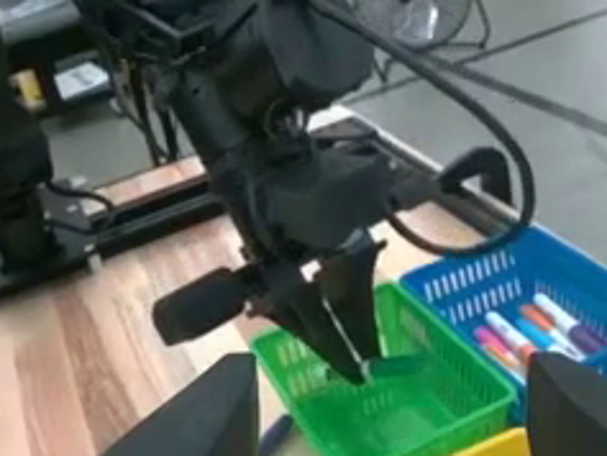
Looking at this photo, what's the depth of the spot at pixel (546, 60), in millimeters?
3339 mm
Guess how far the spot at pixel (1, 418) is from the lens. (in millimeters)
625 mm
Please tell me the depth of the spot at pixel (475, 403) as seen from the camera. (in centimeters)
49.1 cm
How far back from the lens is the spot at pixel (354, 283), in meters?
0.483 m
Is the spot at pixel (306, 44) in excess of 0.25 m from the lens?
yes
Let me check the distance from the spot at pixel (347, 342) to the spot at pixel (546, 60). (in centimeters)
308.9 cm
